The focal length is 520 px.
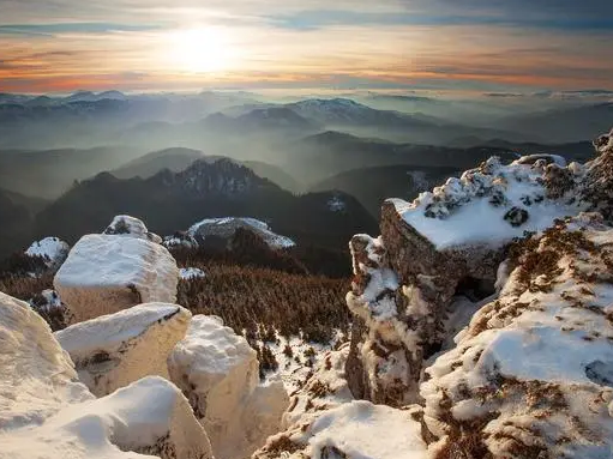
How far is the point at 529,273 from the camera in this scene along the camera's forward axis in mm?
9594

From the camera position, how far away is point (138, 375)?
12.6 meters

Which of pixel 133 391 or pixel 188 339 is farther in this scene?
pixel 188 339

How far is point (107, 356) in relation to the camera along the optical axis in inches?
472

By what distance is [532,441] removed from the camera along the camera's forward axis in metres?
5.66

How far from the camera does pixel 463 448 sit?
244 inches

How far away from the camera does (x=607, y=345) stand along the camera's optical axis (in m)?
6.82

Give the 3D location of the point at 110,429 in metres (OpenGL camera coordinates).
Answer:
(-2.81, -2.88, -7.43)

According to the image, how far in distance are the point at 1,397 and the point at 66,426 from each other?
48.9 inches

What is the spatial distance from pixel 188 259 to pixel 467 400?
4635cm

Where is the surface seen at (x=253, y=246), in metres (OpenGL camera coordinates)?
(-6.15, -1.97, -60.68)

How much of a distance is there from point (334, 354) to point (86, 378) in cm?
770

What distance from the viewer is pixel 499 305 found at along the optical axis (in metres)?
8.87

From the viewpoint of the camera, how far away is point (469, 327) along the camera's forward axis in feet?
29.3

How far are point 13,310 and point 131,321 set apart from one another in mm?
3636

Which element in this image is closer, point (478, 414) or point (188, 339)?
point (478, 414)

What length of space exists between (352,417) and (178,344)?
6597mm

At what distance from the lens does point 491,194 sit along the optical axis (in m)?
12.2

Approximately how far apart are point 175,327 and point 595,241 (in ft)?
32.2

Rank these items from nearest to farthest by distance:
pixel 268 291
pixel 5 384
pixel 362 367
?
pixel 5 384 < pixel 362 367 < pixel 268 291

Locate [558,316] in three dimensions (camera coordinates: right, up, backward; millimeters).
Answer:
(3566, -1244, -7534)

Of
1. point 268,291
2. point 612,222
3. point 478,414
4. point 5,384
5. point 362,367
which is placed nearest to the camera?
point 478,414

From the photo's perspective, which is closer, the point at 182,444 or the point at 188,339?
the point at 182,444
